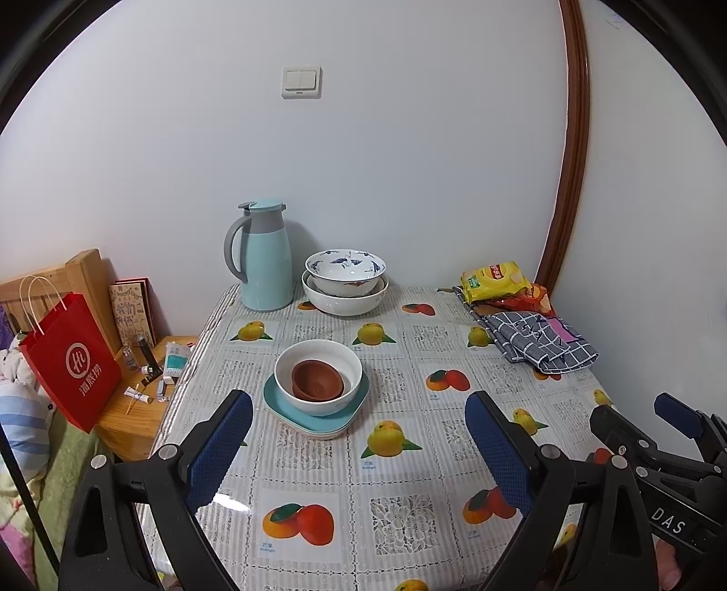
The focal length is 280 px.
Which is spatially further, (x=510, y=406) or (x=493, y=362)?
(x=493, y=362)

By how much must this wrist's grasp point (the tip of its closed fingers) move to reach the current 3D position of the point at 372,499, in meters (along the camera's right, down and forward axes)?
(0.017, 0.188, 0.156)

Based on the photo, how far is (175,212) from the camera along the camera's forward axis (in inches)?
22.60

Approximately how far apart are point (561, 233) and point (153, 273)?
125.6 cm

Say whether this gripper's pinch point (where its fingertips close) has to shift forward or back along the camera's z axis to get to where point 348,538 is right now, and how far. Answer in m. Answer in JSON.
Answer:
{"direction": "forward", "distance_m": 0.112}

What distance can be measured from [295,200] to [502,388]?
0.606 meters

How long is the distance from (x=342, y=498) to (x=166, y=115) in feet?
2.802

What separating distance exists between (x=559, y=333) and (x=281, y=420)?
0.638 metres

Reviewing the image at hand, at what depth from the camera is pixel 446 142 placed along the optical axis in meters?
0.571

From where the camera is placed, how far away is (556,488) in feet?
0.172

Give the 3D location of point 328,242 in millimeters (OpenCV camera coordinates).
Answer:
(-77, -186, 686)

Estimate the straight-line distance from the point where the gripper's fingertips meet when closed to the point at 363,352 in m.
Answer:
0.389

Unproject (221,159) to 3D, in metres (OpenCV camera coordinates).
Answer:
(-0.327, -0.371, 0.529)

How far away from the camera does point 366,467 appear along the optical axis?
32.6 cm

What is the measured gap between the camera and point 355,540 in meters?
0.241

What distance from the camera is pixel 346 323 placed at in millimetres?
592

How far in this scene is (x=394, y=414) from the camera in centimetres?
40.5

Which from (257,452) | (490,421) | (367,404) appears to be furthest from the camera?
(367,404)

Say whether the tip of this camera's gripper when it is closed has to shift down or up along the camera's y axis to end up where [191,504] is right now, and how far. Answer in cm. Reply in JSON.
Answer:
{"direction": "down", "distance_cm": 1.9}

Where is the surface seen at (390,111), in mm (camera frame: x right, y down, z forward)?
(73, -475, 518)

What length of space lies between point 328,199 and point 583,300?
0.782m

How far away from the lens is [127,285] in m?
0.610

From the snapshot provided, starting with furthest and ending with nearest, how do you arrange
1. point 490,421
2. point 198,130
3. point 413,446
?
1. point 198,130
2. point 413,446
3. point 490,421

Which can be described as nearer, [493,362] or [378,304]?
[493,362]

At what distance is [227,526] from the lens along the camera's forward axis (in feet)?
0.755

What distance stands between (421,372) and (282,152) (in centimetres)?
56.0

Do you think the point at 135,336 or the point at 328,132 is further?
the point at 135,336
